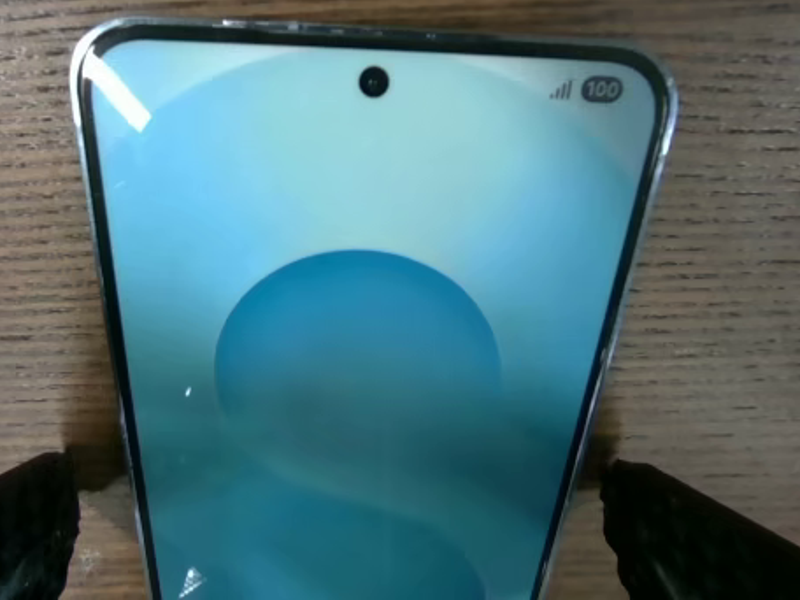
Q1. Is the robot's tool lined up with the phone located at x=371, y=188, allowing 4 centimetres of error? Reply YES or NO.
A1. NO.

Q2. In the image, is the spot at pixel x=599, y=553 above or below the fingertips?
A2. Below.

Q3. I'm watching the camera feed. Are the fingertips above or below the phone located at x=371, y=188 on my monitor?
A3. Below.

